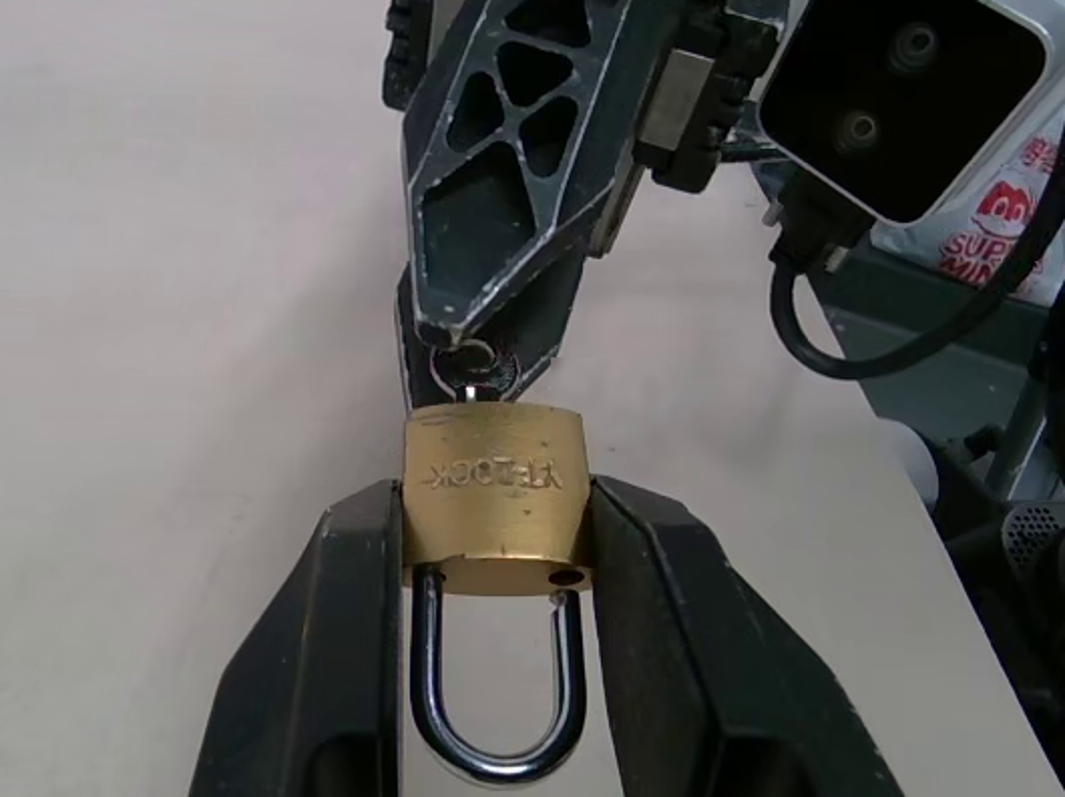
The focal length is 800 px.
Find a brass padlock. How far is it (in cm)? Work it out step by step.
Location: (495, 472)
Edges: (496, 402), (496, 595)
Size in pixels = 595 − 402 = 193 px
Physical size ≈ 2.3 cm
Distance = focal length × physical size / size in pixels = 800 × 2.3 / 193 = 9.5 cm
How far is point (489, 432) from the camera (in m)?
0.093
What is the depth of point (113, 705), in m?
0.180
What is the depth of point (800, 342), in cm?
20.2
